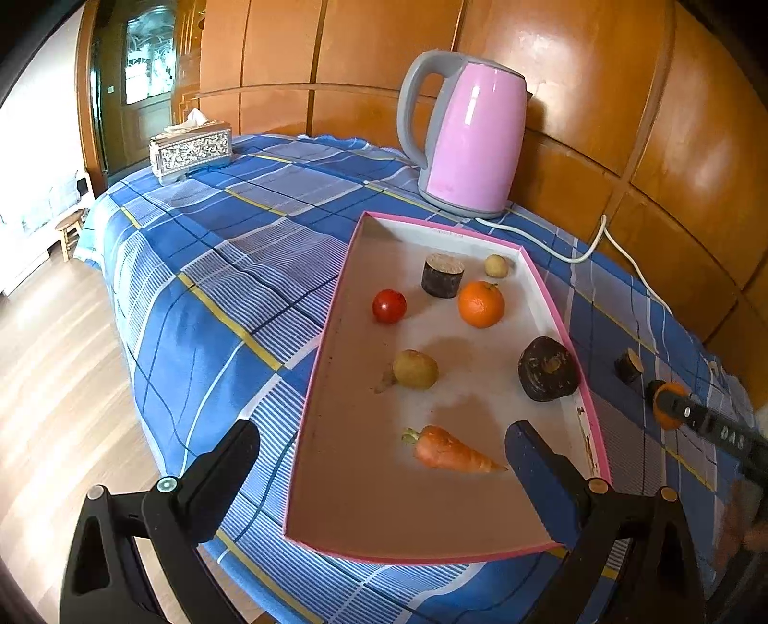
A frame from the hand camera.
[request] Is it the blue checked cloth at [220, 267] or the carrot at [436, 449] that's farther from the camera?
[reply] The blue checked cloth is further.
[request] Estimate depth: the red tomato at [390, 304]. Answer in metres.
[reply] 0.210 m, roughly.
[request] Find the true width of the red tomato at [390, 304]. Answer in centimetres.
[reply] Looks like 2.5 cm.
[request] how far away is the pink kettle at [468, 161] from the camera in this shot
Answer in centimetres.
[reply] The camera is 33.2 cm from the pink kettle at [468, 161].
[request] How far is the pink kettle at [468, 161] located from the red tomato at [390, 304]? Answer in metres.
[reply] About 0.266 m, straight-line.
